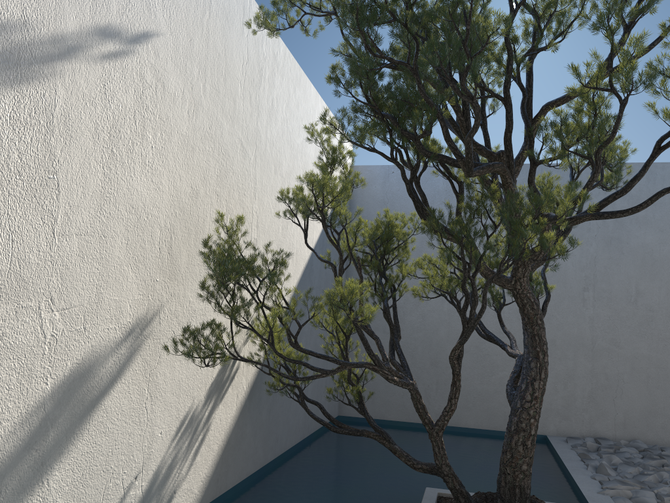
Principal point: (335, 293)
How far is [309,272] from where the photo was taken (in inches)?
197

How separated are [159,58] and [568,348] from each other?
4763mm

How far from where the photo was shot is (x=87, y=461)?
2.20m

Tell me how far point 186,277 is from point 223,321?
1.68 ft

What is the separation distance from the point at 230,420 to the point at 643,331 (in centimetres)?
424

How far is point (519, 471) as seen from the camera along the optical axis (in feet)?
9.84

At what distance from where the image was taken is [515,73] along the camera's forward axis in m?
2.52

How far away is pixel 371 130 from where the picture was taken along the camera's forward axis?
256 cm

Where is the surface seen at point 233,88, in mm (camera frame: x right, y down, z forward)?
(-582, -1181, 3331)

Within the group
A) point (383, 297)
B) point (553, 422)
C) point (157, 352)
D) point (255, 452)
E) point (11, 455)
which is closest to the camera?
point (11, 455)

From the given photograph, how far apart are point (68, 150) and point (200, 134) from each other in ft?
3.34

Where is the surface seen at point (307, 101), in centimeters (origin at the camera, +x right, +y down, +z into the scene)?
(-22, -157, 473)

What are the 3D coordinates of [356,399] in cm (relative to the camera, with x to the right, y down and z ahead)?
(13, 64, 347)

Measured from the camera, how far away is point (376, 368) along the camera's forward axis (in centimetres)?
297

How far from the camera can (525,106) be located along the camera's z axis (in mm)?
2680

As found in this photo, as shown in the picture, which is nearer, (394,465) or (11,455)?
(11,455)

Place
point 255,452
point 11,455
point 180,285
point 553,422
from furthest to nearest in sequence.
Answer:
point 553,422 → point 255,452 → point 180,285 → point 11,455

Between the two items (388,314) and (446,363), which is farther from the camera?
(446,363)

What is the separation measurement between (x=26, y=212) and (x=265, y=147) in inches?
86.6

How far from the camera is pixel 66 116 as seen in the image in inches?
79.0

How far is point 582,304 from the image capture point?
5785mm

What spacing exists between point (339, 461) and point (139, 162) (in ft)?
9.57

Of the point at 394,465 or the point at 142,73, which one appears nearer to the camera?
the point at 142,73
